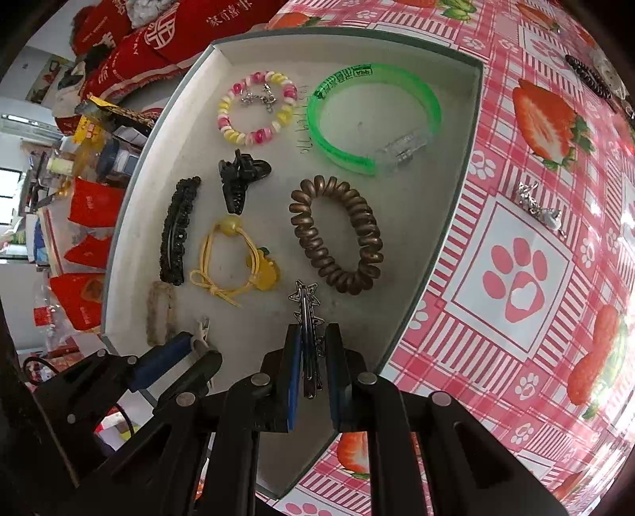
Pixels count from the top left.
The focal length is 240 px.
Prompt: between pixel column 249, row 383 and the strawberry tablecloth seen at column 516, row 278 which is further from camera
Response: The strawberry tablecloth seen at column 516, row 278, it's more distant.

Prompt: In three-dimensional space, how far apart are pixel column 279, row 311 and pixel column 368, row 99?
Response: Close to 13.6 cm.

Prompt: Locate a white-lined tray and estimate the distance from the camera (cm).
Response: column 416, row 205, 10.9 cm

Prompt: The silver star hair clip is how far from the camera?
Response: 12.8 cm or so.

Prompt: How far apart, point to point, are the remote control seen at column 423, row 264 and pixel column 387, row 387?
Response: I don't see any remote control in this image.

